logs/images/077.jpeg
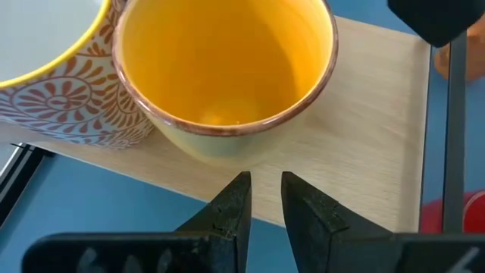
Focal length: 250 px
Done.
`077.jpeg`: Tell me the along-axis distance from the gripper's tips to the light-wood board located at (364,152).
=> About 0.074 m
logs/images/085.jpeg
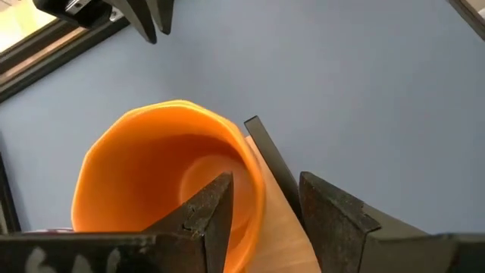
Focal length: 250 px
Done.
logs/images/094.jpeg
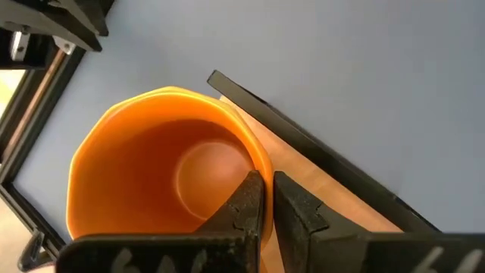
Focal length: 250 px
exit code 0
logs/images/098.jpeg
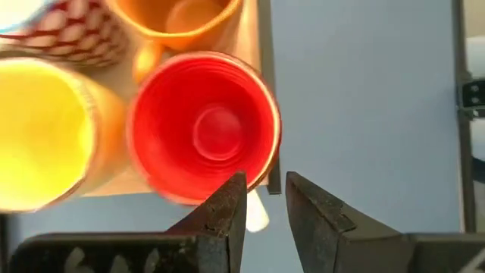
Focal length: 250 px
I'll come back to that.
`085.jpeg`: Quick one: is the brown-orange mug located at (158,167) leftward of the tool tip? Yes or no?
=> Yes
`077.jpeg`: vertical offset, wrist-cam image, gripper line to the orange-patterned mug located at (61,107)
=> Up by 0.033 m
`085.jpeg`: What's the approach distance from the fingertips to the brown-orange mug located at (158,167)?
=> About 0.041 m
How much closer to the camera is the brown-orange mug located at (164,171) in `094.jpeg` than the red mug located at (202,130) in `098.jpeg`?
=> 0.044 m
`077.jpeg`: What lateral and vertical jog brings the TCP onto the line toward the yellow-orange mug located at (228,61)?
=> Left by 0.020 m; up by 0.049 m
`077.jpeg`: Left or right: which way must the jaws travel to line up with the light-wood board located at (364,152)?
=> Right
